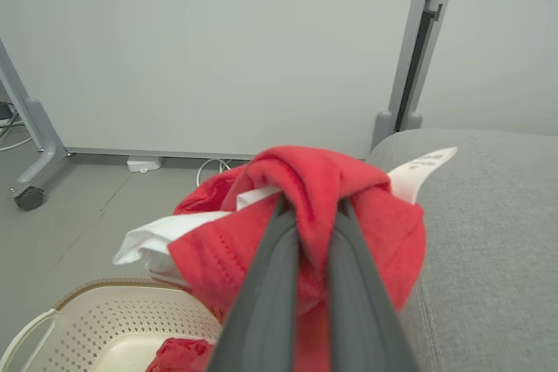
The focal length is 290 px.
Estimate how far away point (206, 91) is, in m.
0.72
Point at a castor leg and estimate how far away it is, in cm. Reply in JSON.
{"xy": [29, 195], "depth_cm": 71.5}
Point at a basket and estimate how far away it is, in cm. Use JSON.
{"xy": [99, 313], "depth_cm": 44.9}
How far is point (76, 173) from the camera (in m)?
0.85
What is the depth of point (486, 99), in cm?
71.0
